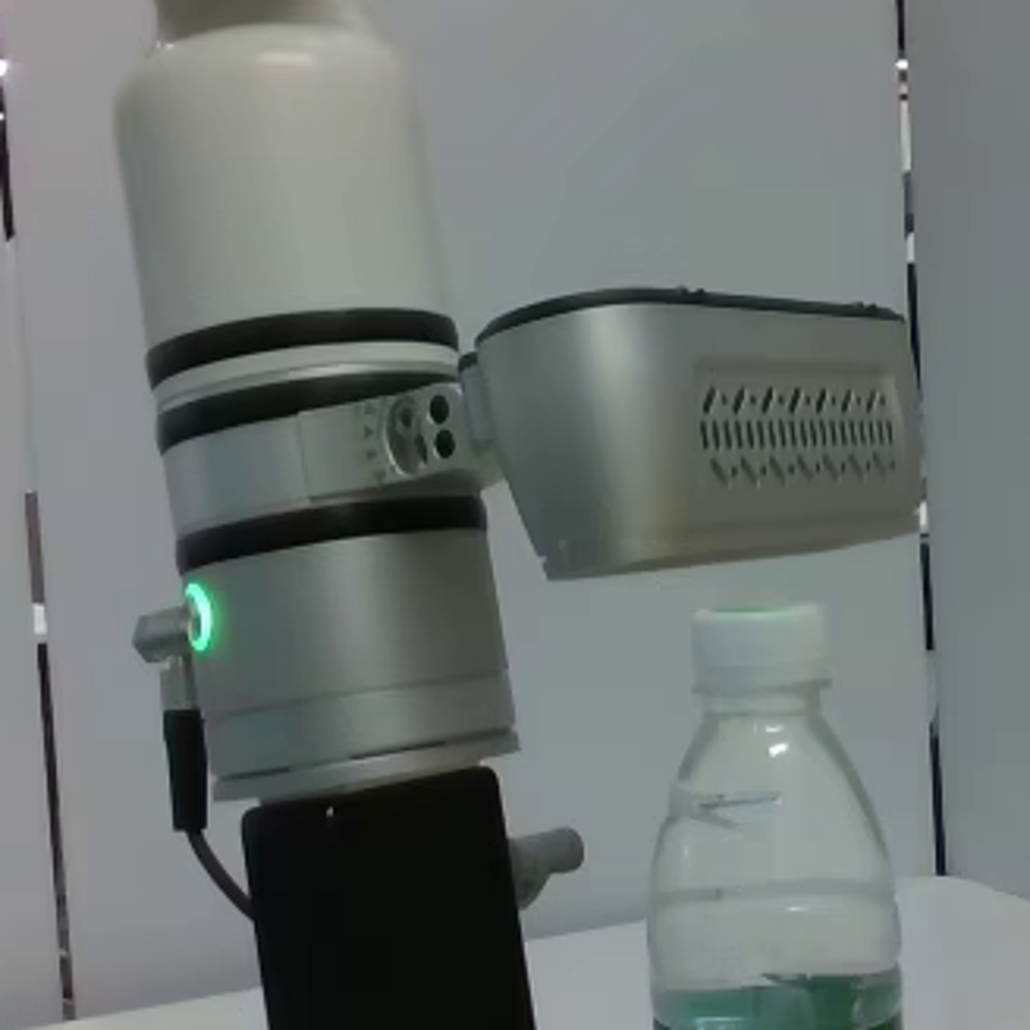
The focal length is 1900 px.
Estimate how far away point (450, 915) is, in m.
0.332
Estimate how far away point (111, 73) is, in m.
0.781
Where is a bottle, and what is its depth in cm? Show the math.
Position in the image: (770, 883)
Opposite edges: (652, 956), (900, 947)
Apparent span = sqrt((900 - 652)^2 + (956 - 947)^2) = 248 px
Actual span ≈ 5.8 cm
Distance from the camera = focal length * actual span / apparent span = 1900 * 5.8 / 248 = 44.4 cm
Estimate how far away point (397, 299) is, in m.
0.344
